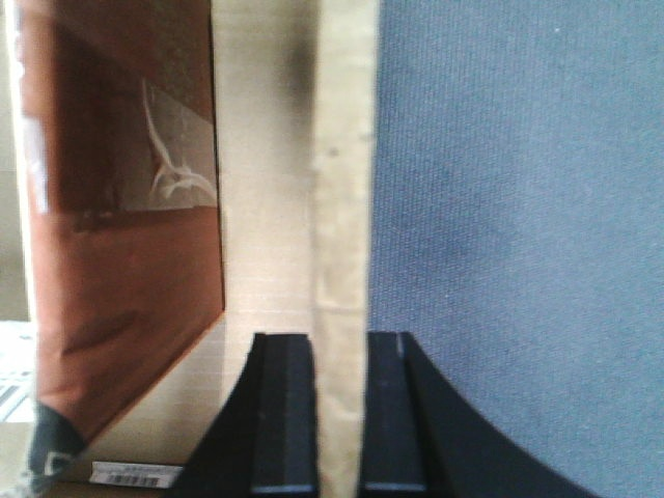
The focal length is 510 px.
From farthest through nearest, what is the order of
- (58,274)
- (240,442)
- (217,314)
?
(217,314), (58,274), (240,442)

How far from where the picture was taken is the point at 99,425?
0.365ft

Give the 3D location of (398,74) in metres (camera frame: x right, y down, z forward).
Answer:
(0.032, -0.075, 0.245)

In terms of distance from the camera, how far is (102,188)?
4.45 inches

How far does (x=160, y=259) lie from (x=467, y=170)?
161mm

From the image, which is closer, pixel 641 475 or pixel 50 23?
pixel 50 23

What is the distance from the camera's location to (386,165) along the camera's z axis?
0.818 feet

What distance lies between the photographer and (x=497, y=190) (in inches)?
9.90

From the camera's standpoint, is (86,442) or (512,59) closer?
(86,442)

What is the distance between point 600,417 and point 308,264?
16.7 cm

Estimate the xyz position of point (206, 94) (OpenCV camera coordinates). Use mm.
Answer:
(-55, -61, 228)

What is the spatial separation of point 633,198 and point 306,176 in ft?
0.518

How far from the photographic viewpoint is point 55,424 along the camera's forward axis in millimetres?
98

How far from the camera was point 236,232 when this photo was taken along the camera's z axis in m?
0.248

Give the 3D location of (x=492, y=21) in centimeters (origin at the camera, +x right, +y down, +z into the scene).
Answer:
(7.5, -9.9, 24.1)

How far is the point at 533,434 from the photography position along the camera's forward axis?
263mm

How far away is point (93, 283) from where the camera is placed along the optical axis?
10.8 centimetres

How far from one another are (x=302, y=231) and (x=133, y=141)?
0.428ft

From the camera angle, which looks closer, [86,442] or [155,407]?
[86,442]

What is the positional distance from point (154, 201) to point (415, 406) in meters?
0.093

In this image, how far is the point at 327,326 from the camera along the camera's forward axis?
0.251 feet

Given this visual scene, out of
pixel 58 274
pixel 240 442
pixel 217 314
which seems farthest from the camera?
pixel 217 314

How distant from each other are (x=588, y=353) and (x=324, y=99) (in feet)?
0.797
